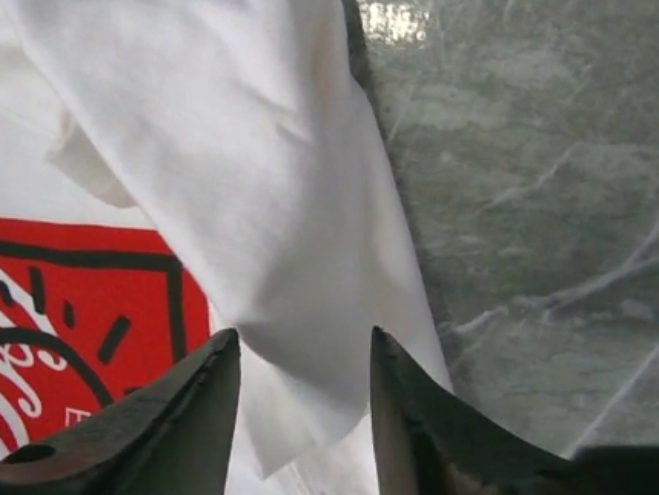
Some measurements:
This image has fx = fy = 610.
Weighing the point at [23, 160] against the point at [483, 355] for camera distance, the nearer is the point at [483, 355].
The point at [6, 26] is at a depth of 20 centimeters.
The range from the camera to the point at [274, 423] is 17 centimeters.
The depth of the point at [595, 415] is 19 centimeters.
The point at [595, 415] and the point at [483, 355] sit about 4 centimeters from each other.
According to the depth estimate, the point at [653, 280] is 17 centimeters from the camera.
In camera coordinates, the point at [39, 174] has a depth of 22 centimeters.
